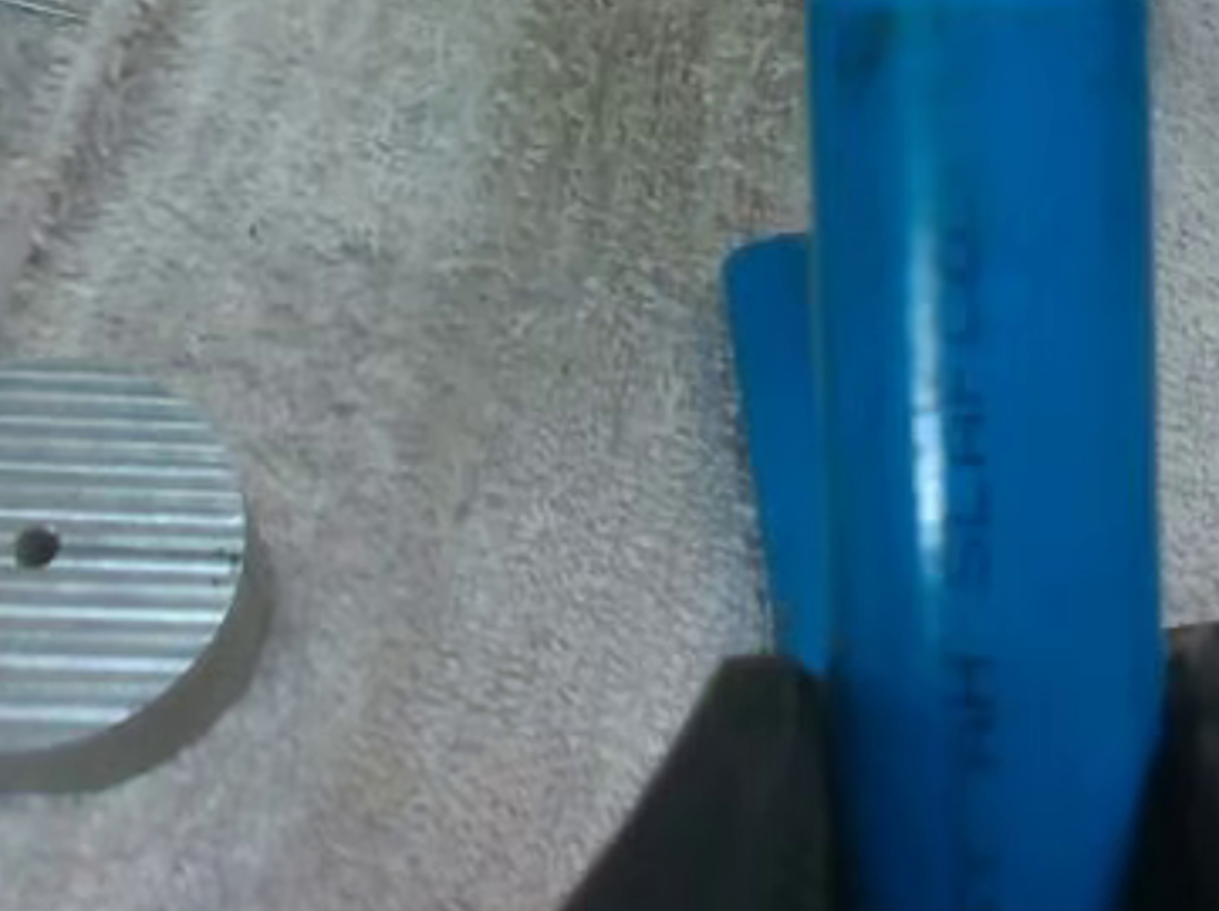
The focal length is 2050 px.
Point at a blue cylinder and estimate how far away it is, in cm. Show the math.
Location: (980, 109)
Edges: (829, 470), (1153, 462)
Apparent size = √((1153 − 829)² + (470 − 462)²) = 324 px
Physical size ≈ 1.4 cm
Distance from the camera = focal length × physical size / apparent size = 2050 × 1.4 / 324 = 8.9 cm
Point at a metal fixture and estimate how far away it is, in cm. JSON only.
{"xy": [42, 595], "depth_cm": 24.9}
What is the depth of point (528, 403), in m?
0.300
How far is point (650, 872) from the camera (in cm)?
7.5
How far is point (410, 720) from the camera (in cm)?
27.8
